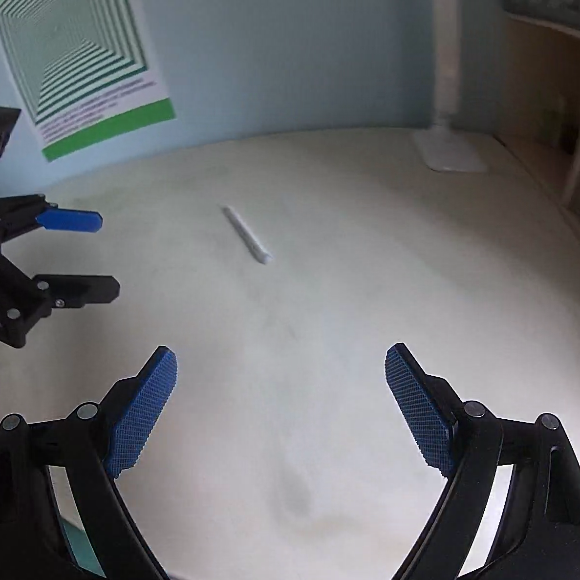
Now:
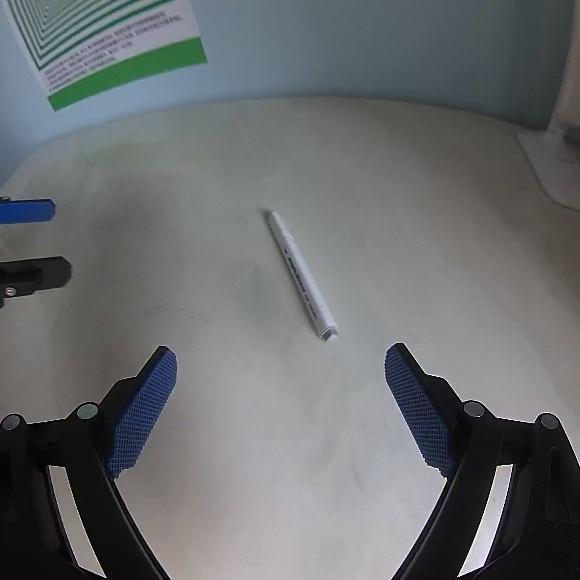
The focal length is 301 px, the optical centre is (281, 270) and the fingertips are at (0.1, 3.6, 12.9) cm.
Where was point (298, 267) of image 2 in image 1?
[263, 255]
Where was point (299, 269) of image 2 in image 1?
[264, 257]
